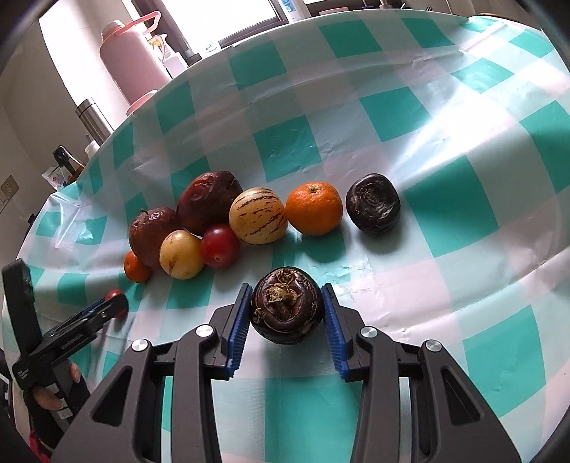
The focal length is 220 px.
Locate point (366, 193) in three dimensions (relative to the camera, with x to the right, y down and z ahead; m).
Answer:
(0.054, -0.028, 0.138)

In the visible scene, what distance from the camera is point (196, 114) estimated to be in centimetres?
20.8

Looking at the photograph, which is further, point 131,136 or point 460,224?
point 131,136

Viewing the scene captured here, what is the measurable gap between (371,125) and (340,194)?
73mm

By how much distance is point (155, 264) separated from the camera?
0.629 feet

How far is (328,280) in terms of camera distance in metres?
0.14

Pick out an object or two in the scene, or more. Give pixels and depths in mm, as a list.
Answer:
- cloth [392, 118]: 159 mm
- tangerine [314, 207]: 145 mm
- dark purple-brown fruit [287, 308]: 100 mm
- round melon [257, 216]: 151 mm

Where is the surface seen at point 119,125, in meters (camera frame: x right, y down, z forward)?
(-0.256, -0.168, 0.231)

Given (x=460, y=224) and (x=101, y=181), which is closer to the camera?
(x=460, y=224)

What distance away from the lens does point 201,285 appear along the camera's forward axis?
0.18 meters

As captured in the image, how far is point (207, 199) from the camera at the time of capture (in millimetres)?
168

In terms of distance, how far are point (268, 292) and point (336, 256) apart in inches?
2.42

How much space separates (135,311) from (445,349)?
27.1 cm

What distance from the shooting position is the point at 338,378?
0.10 m

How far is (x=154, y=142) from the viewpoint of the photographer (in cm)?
22.5

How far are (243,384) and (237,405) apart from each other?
16mm

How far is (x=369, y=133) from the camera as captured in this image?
16.8 centimetres

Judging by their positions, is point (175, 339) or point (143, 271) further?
point (143, 271)
